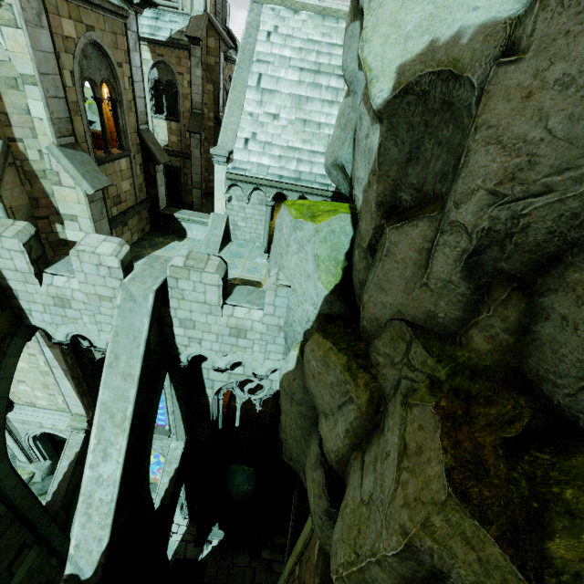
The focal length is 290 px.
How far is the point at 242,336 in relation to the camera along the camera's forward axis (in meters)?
8.00

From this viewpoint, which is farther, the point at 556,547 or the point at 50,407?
the point at 50,407

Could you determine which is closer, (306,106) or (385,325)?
(385,325)

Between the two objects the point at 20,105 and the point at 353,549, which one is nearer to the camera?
the point at 353,549

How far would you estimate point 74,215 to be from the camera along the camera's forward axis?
865 centimetres

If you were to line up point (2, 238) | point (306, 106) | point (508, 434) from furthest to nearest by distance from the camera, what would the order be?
point (306, 106), point (2, 238), point (508, 434)

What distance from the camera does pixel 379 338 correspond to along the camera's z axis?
493 cm

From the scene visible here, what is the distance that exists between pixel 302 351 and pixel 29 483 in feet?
61.7

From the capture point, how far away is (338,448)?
5.15 meters

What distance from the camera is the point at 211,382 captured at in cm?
1062

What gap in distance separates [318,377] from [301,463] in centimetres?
448

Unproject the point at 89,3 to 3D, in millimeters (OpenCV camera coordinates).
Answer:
(-5354, -7650, 7734)

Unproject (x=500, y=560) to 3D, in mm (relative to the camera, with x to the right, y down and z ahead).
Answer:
(1828, 2357, 2561)

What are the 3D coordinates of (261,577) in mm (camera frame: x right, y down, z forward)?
(-1646, 15350, 15719)

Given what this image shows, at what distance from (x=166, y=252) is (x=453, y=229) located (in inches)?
427

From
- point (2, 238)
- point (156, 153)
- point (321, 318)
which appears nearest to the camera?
point (321, 318)

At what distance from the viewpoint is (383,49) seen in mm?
3789

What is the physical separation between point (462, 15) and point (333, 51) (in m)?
12.2

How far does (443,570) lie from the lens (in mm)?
2877

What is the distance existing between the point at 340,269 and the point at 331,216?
1121 mm

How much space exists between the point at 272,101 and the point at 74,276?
10148mm

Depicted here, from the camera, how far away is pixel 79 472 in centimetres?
1262

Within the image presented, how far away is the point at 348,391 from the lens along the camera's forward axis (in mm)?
5066
